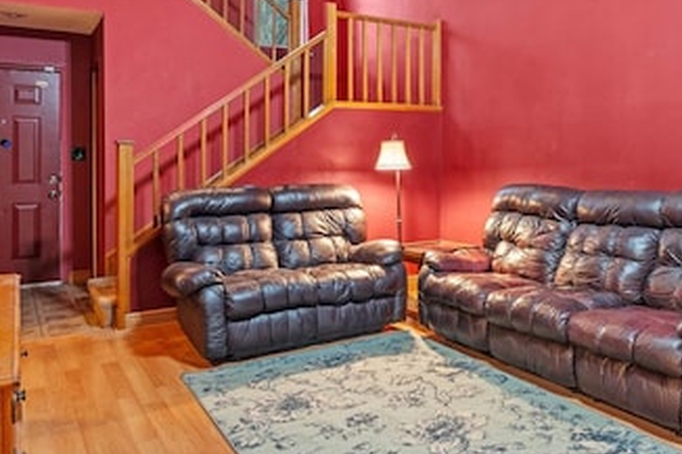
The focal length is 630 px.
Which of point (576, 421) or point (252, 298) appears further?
point (252, 298)

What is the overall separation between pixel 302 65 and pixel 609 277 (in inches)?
133

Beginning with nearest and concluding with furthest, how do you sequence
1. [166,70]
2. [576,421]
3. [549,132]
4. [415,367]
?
[576,421], [415,367], [549,132], [166,70]

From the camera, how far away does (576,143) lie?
426cm

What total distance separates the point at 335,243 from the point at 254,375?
134cm

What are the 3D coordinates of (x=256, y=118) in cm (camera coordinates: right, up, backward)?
(-71, 95, -543)

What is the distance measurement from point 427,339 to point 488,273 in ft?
1.91

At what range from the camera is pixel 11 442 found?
1662mm

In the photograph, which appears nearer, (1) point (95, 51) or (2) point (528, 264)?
(2) point (528, 264)

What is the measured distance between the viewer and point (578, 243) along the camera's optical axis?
372 centimetres

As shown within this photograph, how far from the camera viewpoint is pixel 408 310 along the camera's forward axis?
187 inches

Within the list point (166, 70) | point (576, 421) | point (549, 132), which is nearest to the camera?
point (576, 421)

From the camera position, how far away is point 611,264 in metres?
3.48

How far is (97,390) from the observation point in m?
3.43

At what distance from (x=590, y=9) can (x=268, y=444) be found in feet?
11.1

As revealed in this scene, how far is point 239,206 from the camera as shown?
14.6 ft

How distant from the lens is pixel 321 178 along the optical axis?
17.0 feet

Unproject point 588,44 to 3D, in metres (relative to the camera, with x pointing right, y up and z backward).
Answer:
(1.72, 1.26, -4.09)

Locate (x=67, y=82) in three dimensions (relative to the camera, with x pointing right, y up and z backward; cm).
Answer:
(-251, 136, -600)

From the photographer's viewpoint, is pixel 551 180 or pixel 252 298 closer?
pixel 252 298

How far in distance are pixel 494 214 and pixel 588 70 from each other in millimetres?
1196

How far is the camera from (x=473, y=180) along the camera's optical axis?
17.1 feet

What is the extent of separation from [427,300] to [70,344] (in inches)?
89.8
